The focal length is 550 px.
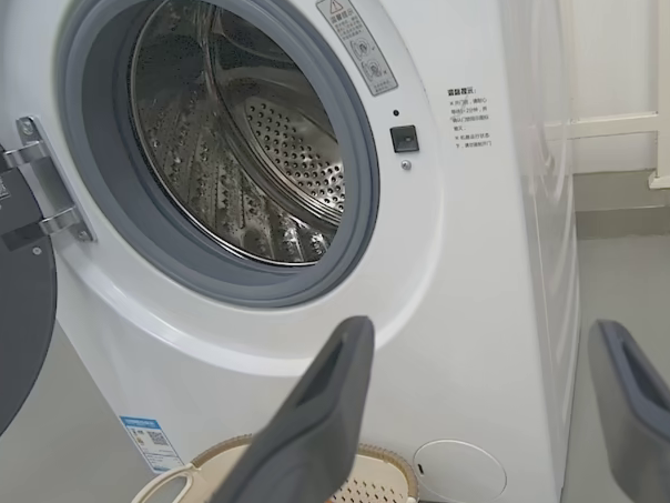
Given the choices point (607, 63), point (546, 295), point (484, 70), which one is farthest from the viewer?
point (607, 63)

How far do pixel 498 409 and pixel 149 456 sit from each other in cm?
52.9

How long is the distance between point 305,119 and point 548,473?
576mm

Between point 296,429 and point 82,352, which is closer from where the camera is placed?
point 296,429

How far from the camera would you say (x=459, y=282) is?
474 millimetres

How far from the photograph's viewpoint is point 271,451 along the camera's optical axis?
3.00 inches

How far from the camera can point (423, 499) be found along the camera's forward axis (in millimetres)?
642

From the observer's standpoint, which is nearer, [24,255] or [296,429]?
[296,429]

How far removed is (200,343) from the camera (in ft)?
2.221

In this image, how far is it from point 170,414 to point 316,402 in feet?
2.381

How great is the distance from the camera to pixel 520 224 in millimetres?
424

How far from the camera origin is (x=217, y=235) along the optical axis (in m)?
0.682

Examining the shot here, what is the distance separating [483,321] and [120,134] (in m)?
0.423

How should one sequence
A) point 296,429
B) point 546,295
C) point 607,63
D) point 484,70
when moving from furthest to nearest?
point 607,63 > point 546,295 > point 484,70 > point 296,429

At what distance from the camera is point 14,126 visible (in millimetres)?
622

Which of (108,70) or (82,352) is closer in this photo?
(108,70)

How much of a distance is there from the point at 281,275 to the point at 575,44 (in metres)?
0.868

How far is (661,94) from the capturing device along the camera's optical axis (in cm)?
102.0

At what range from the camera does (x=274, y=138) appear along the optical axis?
2.874ft

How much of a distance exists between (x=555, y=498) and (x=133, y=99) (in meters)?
0.625

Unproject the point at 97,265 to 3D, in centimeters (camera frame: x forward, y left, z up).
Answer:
(68.1, 25.8, -1.6)

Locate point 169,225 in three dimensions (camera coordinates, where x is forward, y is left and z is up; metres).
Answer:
(0.658, 0.177, 0.028)

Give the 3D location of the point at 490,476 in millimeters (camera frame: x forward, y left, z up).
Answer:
(575, -166, -245)
